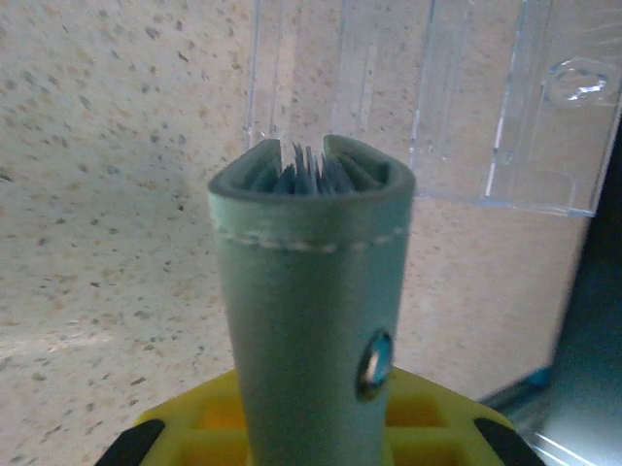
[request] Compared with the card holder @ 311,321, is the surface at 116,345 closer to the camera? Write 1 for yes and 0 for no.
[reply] 0
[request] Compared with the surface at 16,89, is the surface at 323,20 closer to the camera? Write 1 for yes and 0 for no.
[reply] 0
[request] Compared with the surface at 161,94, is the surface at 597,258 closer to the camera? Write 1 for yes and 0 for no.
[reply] 0
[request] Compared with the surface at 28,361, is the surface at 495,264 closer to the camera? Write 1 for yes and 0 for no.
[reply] 0
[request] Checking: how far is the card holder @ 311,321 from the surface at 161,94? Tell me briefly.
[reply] Roughly 11.9 centimeters in a straight line.
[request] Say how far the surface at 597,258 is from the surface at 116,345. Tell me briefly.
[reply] About 52.7 centimeters apart.
